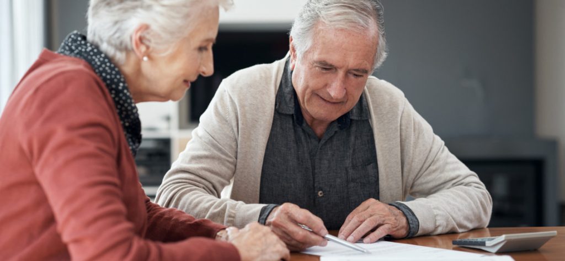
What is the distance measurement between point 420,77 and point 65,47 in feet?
13.5

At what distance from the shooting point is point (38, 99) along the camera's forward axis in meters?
0.89

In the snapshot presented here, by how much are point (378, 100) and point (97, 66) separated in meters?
0.97

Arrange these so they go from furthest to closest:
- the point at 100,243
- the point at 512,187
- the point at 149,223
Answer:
the point at 512,187
the point at 149,223
the point at 100,243

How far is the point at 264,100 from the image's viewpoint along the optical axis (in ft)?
5.74

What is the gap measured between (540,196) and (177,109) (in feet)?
8.96

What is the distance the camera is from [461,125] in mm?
4949

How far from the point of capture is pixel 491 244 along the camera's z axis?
127cm

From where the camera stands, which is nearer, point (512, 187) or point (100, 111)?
point (100, 111)

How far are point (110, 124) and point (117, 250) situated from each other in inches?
7.5

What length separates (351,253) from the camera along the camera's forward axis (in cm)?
126

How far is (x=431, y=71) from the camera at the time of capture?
4.91 metres

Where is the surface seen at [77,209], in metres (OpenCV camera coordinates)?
(-0.27, 0.10, 0.83)

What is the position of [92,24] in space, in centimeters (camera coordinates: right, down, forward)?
(-32, -18, 106)

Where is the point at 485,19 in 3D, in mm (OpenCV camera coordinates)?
(1574, -859, 4922)

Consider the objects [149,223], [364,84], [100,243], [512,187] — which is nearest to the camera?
[100,243]

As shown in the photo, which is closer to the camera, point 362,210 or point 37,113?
point 37,113

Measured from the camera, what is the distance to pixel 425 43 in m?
4.91

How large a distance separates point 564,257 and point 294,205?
0.54 meters

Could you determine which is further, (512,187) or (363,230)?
(512,187)

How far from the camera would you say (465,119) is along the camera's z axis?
4.94 m

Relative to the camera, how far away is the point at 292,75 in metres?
1.74

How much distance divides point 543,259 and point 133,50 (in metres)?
0.86
